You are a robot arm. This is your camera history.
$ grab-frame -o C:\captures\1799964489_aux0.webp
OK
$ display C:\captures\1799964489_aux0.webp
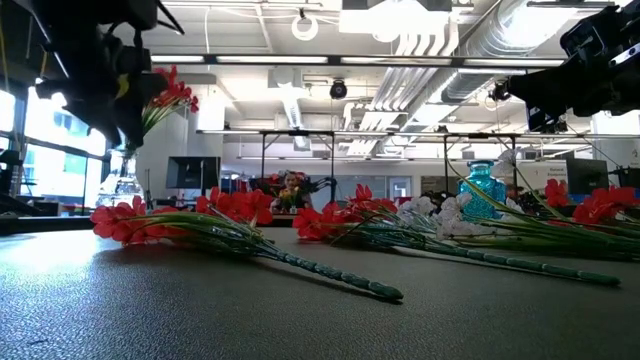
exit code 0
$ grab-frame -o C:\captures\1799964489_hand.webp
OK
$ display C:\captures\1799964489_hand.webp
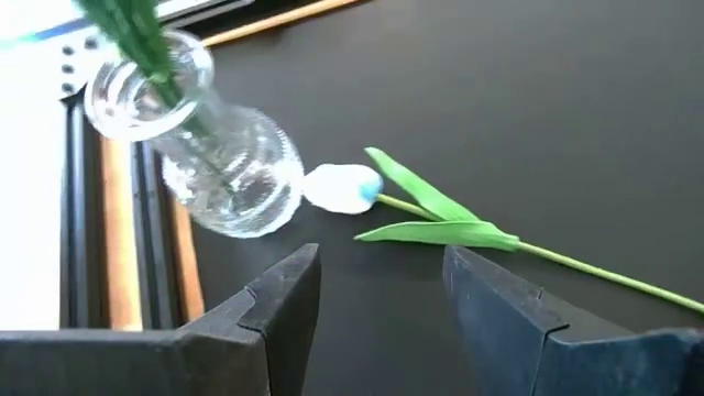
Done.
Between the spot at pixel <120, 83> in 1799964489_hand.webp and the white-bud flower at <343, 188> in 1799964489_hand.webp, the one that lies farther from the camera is the white-bud flower at <343, 188> in 1799964489_hand.webp.
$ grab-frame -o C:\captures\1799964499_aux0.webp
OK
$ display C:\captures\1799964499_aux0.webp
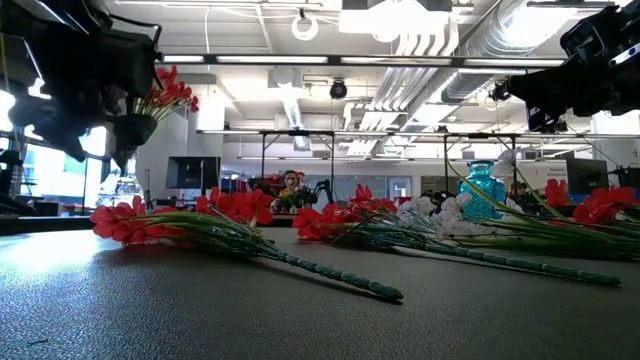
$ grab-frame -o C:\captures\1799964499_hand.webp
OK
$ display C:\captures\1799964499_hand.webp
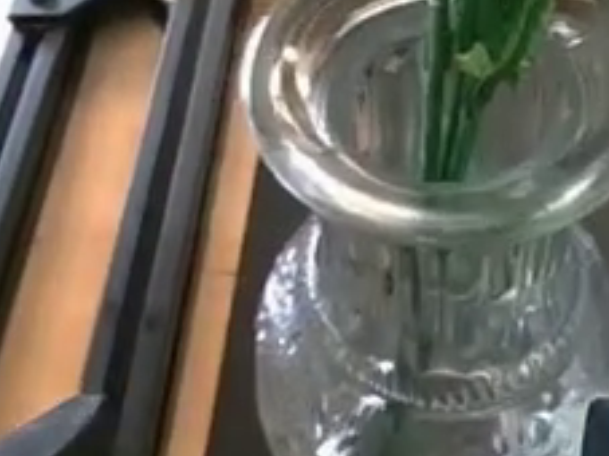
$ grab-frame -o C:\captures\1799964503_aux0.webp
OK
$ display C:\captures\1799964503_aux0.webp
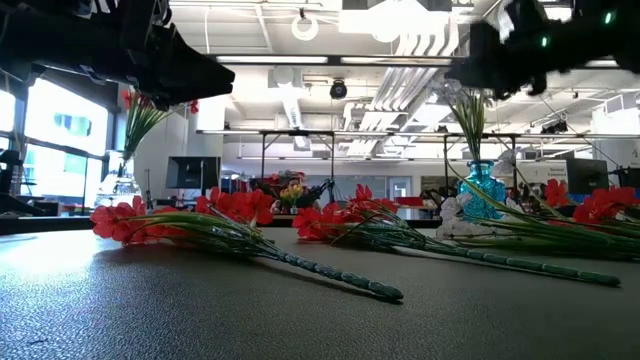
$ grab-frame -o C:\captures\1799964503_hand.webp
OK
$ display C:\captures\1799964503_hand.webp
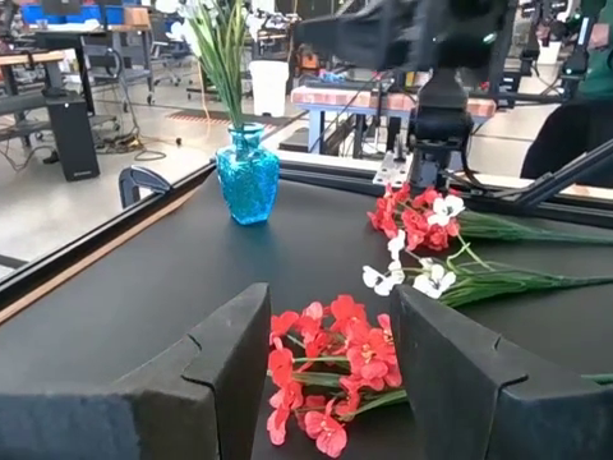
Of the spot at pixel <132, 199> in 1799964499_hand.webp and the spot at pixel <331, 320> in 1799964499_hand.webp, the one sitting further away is the spot at pixel <132, 199> in 1799964499_hand.webp.
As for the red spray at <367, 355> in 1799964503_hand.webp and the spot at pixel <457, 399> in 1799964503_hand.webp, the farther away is the red spray at <367, 355> in 1799964503_hand.webp.
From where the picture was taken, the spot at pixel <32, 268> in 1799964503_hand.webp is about 0.432 m away.
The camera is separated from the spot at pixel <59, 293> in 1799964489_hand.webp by 0.231 m.
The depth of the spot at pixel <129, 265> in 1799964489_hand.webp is 0.245 m.
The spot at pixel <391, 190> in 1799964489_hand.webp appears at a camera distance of 0.250 m.
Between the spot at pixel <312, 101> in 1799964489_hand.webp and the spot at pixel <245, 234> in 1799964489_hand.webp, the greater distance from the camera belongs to the spot at pixel <312, 101> in 1799964489_hand.webp.
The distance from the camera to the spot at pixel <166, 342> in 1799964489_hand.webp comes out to 0.035 m.
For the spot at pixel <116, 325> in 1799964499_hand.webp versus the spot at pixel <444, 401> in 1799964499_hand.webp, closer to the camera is the spot at pixel <444, 401> in 1799964499_hand.webp.
